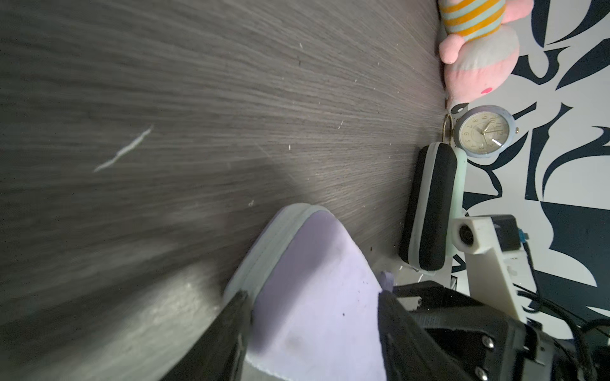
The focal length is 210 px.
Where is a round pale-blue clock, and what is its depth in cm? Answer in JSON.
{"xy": [483, 132], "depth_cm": 37.8}
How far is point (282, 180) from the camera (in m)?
0.135
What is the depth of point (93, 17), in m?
0.071
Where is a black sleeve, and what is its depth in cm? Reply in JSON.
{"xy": [432, 204], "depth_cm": 29.0}
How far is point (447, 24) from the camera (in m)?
0.311
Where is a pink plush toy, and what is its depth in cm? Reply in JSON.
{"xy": [475, 50], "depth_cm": 31.4}
